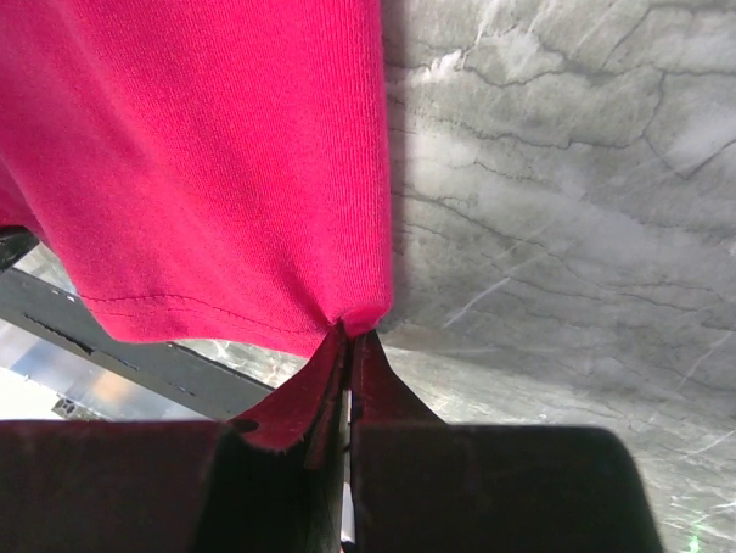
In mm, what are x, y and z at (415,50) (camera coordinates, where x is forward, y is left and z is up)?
(72, -7, 34)

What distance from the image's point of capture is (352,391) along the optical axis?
9.4 cm

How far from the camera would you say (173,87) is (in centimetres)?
9.3

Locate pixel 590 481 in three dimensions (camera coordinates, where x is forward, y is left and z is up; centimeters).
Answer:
(3.1, -1.5, -1.3)

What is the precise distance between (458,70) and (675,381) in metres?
0.087

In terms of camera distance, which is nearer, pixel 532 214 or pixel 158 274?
pixel 532 214

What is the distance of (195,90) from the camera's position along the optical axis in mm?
93

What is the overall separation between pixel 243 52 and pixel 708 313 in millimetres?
98

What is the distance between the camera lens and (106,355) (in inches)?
12.41

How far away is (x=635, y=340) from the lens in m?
0.102

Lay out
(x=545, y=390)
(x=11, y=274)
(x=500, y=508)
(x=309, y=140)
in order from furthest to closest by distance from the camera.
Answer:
(x=11, y=274) → (x=545, y=390) → (x=309, y=140) → (x=500, y=508)

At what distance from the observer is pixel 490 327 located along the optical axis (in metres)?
0.121

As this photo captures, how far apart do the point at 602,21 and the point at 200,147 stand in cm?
7.8

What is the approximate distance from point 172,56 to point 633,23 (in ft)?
0.250

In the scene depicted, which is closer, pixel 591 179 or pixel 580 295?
pixel 591 179

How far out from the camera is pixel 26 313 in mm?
321

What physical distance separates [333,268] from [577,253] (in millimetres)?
54

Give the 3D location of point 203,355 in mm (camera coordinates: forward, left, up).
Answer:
(246, 85, -40)

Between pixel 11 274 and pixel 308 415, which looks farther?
pixel 11 274

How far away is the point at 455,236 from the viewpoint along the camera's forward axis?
101mm

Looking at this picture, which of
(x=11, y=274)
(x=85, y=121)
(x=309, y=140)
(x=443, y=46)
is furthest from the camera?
(x=11, y=274)

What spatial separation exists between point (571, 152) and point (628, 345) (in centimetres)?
5.2

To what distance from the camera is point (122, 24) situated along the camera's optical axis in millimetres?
85
